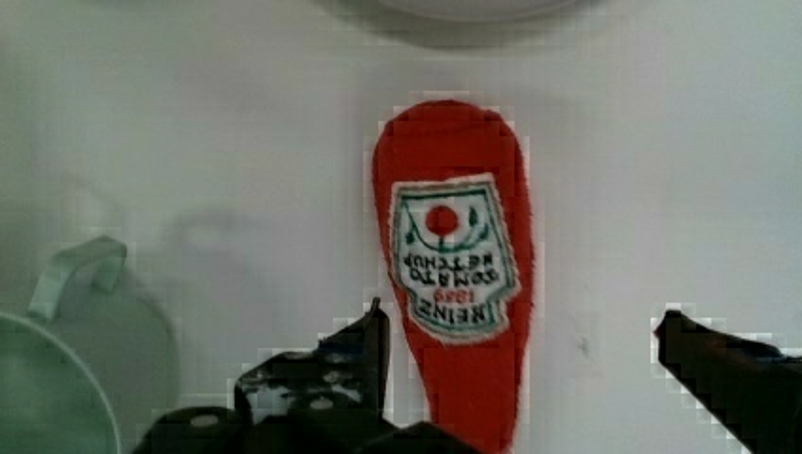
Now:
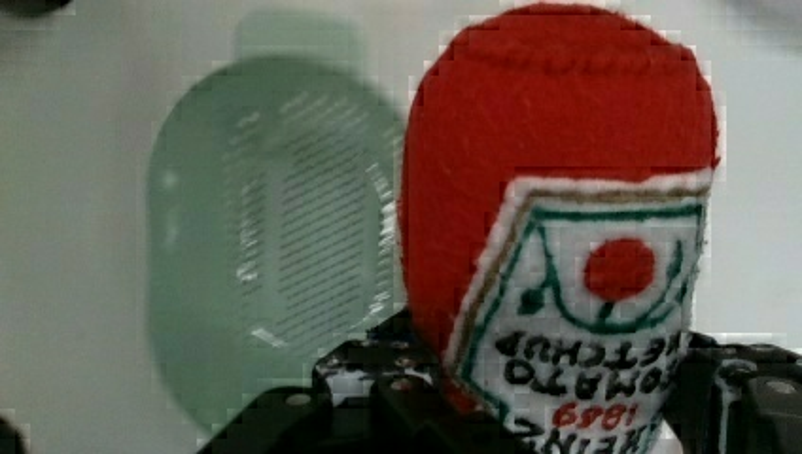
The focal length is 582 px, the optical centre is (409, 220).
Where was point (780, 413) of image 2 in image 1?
on the gripper
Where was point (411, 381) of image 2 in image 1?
on the gripper
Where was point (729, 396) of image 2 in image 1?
on the gripper
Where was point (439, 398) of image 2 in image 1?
on the gripper
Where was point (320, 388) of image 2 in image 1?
on the gripper
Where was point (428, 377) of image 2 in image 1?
on the gripper
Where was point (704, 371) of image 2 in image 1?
on the gripper
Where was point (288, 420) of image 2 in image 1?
on the gripper
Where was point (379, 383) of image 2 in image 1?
on the gripper
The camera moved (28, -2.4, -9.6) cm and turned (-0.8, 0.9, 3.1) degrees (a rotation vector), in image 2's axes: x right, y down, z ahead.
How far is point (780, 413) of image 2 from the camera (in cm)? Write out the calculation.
In image 1: it moves with the camera, so can't triangulate
Estimated depth ≈ 9.6 cm
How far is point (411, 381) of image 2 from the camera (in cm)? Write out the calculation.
In image 1: it moves with the camera, so can't triangulate
Estimated depth ≈ 11.1 cm
